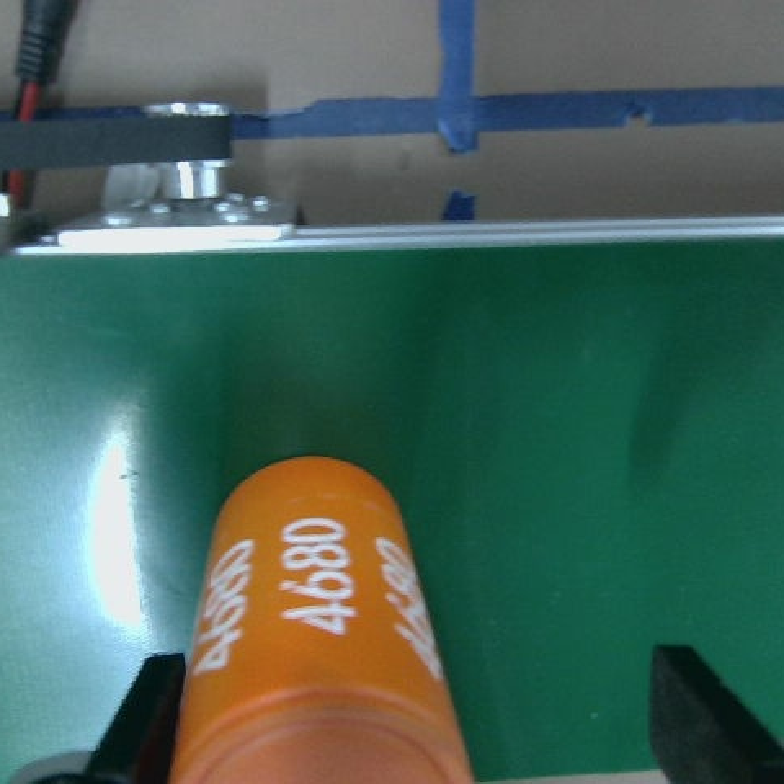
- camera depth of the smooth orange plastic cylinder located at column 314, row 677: 4.6 in.
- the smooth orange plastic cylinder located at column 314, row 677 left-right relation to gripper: Left.
